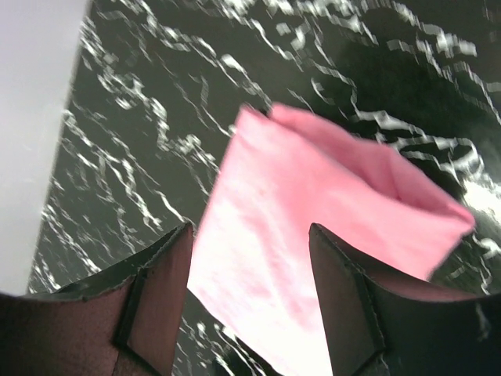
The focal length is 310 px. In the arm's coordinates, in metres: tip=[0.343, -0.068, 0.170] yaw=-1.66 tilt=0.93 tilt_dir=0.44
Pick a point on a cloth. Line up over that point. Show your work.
Cloth: pixel (294, 170)
Spot straight below the gripper: (335, 201)
Offset right in the image ~ -0.036 m
Offset up in the image ~ 0.025 m
Image right, in the arm's axes = (cos(yaw), sin(yaw)) = (cos(-1.66), sin(-1.66)) = (-0.089, -0.996)
Image up, in the arm's axes = (-sin(yaw), cos(yaw)) = (0.996, -0.089)
Move = offset right * image right + offset up * image up = -0.036 * (-0.089, -0.996) + 0.025 * (0.996, -0.089) = (0.028, 0.034) m
Goal = tip + move = (0.343, -0.068) + (0.028, 0.034) = (0.371, -0.034) m
Length of the move = sqrt(0.028**2 + 0.034**2) = 0.044 m
Lined up before moving (within 0.02 m)? 0.044 >= 0.02, so no
